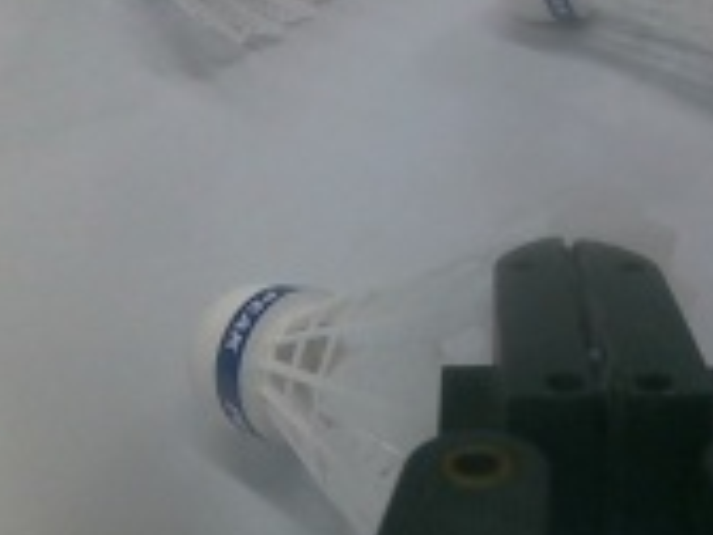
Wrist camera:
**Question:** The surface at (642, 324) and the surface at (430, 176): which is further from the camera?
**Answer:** The surface at (430, 176).

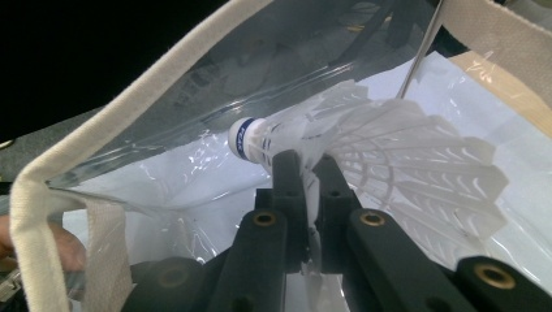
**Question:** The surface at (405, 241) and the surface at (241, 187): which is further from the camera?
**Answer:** The surface at (241, 187).

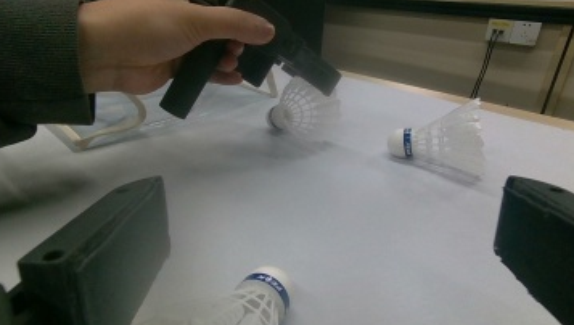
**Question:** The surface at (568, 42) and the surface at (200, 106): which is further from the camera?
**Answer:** The surface at (568, 42).

